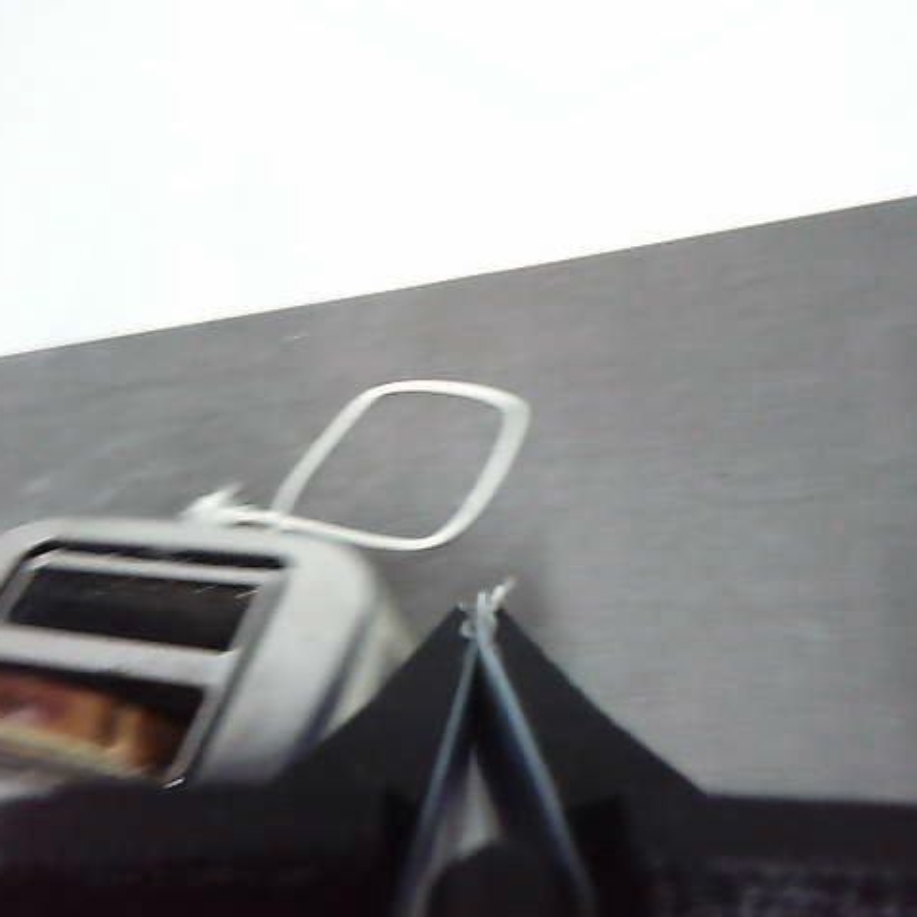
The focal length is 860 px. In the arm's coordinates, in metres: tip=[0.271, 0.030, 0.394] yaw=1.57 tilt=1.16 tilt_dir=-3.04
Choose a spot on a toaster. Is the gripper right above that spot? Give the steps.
Toaster: pixel (297, 652)
Where the gripper would land: below the picture
Offset right in the picture ≈ -0.131 m
Offset up in the picture ≈ 0.128 m
Picture right, in the arm's axes = (cos(yaw), sin(yaw)) = (cos(1.57), sin(1.57)) = (0.001, 1.000)
Picture up, in the arm's axes = (-sin(yaw), cos(yaw)) = (-1.000, 0.001)
Move = offset right × picture right + offset up × picture up = -0.131 × (0.001, 1.000) + 0.128 × (-1.000, 0.001) = (-0.128, -0.131) m
New position = tip + move = (0.271, 0.030) + (-0.128, -0.131) = (0.143, -0.101) m
Distance to move = √((-0.128)² + (-0.131)²) = 0.183 m
Lined up (within 0.02 m)? 0.183 ≥ 0.02, so no
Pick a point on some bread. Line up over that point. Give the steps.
Bread: pixel (48, 717)
Where the gripper would land: below the picture
Offset right in the picture ≈ -0.239 m
Offset up in the picture ≈ 0.106 m
Picture right, in the arm's axes = (cos(yaw), sin(yaw)) = (cos(1.57), sin(1.57)) = (0.001, 1.000)
Picture up, in the arm's axes = (-sin(yaw), cos(yaw)) = (-1.000, 0.001)
Move = offset right × picture right + offset up × picture up = -0.239 × (0.001, 1.000) + 0.106 × (-1.000, 0.001) = (-0.106, -0.239) m
New position = tip + move = (0.271, 0.030) + (-0.106, -0.239) = (0.165, -0.209) m
Distance to move = √((-0.106)² + (-0.239)²) = 0.261 m
Lined up before moving (within 0.02 m)? 0.261 ≥ 0.02, so no
